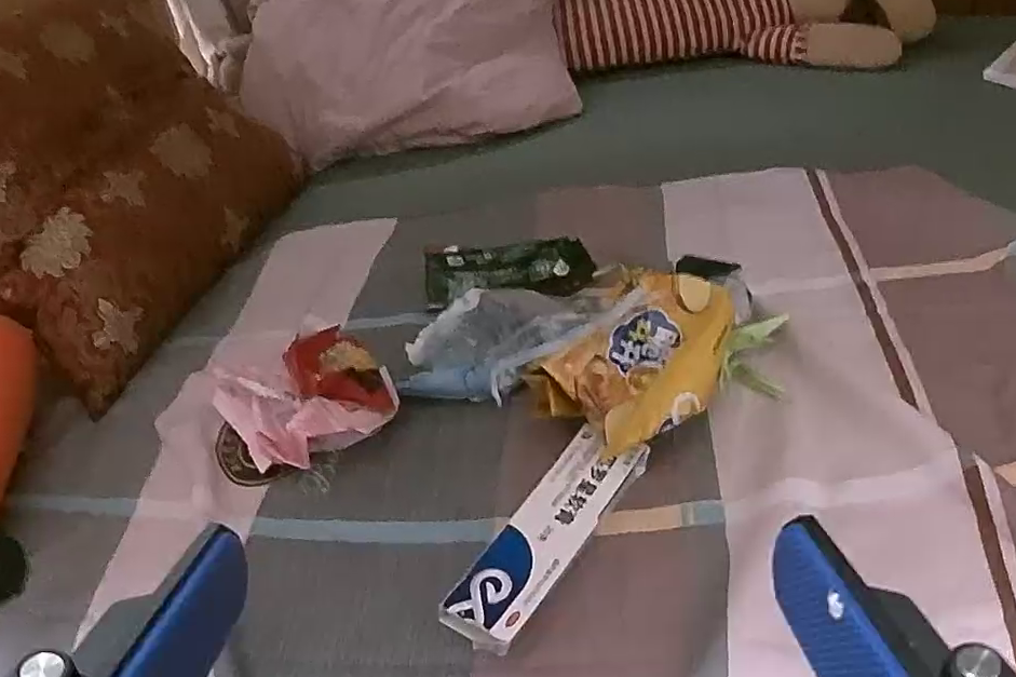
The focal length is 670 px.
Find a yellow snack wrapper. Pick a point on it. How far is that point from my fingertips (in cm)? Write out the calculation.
Where the fingertips would meet: at (522, 526), depth ≈ 12.9 cm
Yellow snack wrapper: at (635, 378), depth ≈ 35.0 cm
Forward = object depth - fingertip depth = 35.0 - 12.9 = 22.1 cm
Right of the fingertips ≈ 6.2 cm
Down from the fingertips ≈ -1.8 cm
Distance = √(forward² + right² + down²) = √(22.1² + 6.2² + (-1.8)²) = 23.0 cm
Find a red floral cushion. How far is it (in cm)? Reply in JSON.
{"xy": [78, 174], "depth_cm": 52.9}
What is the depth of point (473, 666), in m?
0.283
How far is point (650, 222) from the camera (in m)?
0.576
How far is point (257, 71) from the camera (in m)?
0.853
